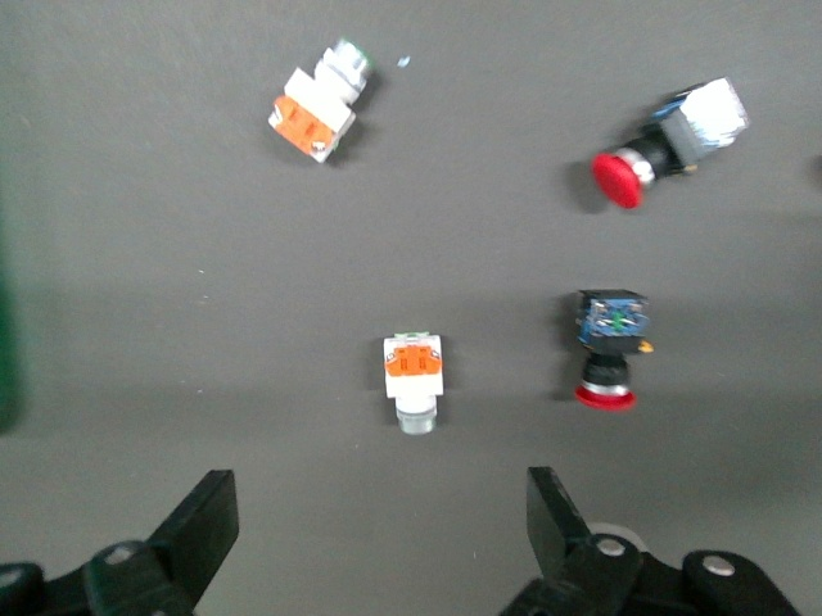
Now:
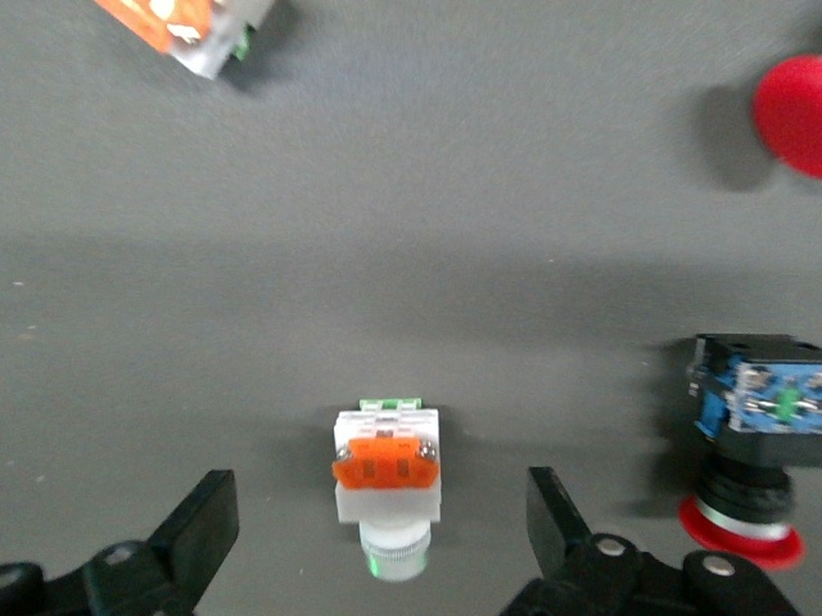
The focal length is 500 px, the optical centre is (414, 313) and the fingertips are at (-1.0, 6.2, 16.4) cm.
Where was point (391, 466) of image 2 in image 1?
[416, 362]
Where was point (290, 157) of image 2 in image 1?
[358, 199]
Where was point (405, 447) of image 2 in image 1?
[423, 350]
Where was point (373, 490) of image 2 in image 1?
[406, 377]
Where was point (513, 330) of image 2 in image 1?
[478, 291]
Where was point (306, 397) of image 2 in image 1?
[364, 334]
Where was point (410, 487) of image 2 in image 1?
[426, 373]
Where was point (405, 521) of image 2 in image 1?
[423, 396]
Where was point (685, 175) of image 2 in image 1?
[564, 206]
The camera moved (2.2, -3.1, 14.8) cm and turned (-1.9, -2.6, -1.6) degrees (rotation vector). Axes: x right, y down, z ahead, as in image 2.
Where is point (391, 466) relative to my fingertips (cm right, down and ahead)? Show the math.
In image 1: (416, 362)
Lens distortion: small
Without the rotation = (416, 362) rotated by (1.9, 2.6, 1.6) degrees = (438, 346)
Parallax in y = 346 - 466 = -120 px
Pixels from centre = 346 - 313 = 33 px
Depth = (focal length × move down - pixels from centre × move ahead) / parallax = (500 × (-3.1) - 33 × 14.8) / (-120) = (-1550 - 488.4) / (-120) = -2038.4 / (-120) = 17.0 cm
Right of the camera = (x - centre x) × depth / focal length = (391 - 414) × 17.0 / 500 = -0.8 cm
Down from the camera = (y - centre y) × depth / focal length = (466 - 313) × 17.0 / 500 = 5.2 cm
Offset = (right, down, depth) - fingertips = (-0.8, 5.2, 17.0) - (-1.0, 6.2, 16.4) = (0.2, -1.0, 0.6) cm
If I closed now, would that point be between the fingertips? maybe
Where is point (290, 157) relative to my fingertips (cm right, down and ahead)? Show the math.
In image 1: (358, 199)
Lens distortion: small
Without the rotation = (358, 199) rotated by (1.9, 2.6, 1.6) degrees = (384, 181)
Parallax in x = 384 - 290 = 94 px
Pixels from centre = 384 - 414 = -30 px
Depth = (focal length × move right - pixels from centre × move ahead) / parallax = (500 × 2.2 - (-30) × 14.8) / 94 = (1100 - (-444)) / 94 = 1544 / 94 = 16.4 cm
Right of the camera = (x - centre x) × depth / focal length = (290 - 414) × 16.4 / 500 = -4.1 cm
Down from the camera = (y - centre y) × depth / focal length = (157 - 313) × 16.4 / 500 = -5.1 cm
Offset = (right, down, depth) - fingertips = (-4.1, -5.1, 16.4) - (-1.0, 6.2, 16.4) = (-3.1, -11.3, 0.0) cm
If I closed now, would that point be between the fingertips? no
